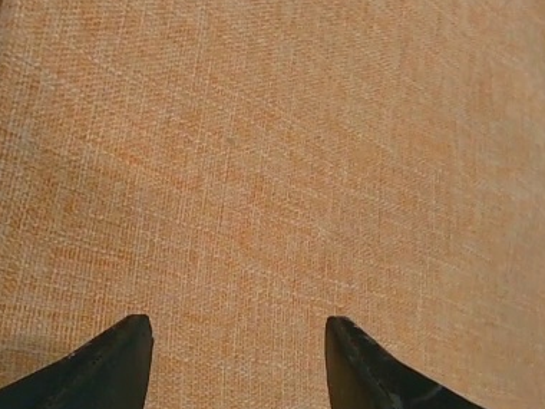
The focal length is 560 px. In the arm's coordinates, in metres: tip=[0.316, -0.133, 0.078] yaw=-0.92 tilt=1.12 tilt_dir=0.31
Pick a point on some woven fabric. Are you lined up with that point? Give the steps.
Woven fabric: at (237, 128)
Spot straight below the gripper: (152, 330)
Error right in the picture ≈ 0.037 m
Error up in the picture ≈ 0.083 m
Picture right, in the arm's axes = (cos(yaw), sin(yaw)) = (cos(-0.92), sin(-0.92)) = (0.606, -0.796)
Picture up, in the arm's axes = (-sin(yaw), cos(yaw)) = (0.796, 0.606)
Move = error right × picture right + error up × picture up = 0.037 × (0.606, -0.796) + 0.083 × (0.796, 0.606) = (0.088, 0.021) m
Target = tip + move = (0.316, -0.133) + (0.088, 0.021) = (0.404, -0.112) m
Distance to move = √(0.088² + 0.021²) = 0.090 m
Lined up (within 0.02 m)? 0.090 ≥ 0.02, so no
